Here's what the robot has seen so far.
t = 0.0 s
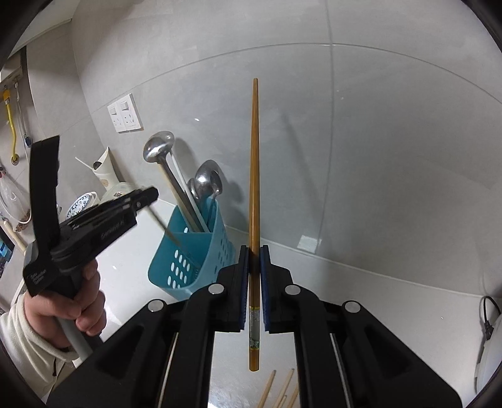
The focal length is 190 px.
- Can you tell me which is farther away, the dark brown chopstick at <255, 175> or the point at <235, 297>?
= dark brown chopstick at <255, 175>
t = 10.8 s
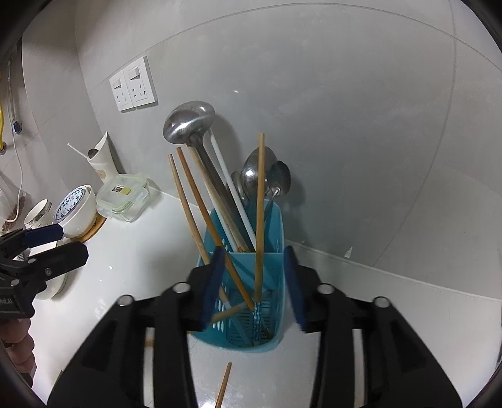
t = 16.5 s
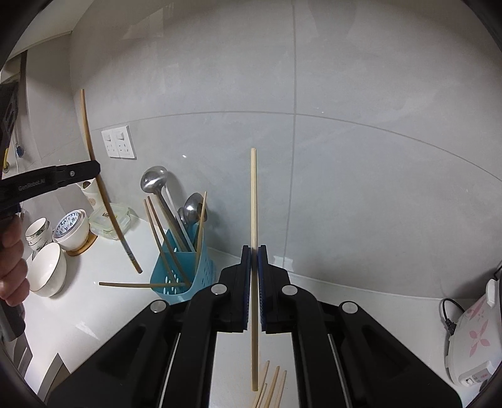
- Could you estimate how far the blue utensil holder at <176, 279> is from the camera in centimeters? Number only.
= 32.1
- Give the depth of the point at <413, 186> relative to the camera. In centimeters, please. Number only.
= 20.5
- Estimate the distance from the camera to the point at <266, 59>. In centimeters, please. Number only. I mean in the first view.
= 16.4
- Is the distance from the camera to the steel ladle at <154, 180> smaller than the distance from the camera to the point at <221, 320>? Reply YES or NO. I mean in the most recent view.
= NO
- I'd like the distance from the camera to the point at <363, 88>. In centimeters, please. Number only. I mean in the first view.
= 13.8
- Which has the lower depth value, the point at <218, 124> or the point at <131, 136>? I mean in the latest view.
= point at <218, 124>
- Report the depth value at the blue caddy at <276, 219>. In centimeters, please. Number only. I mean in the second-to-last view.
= 21.4
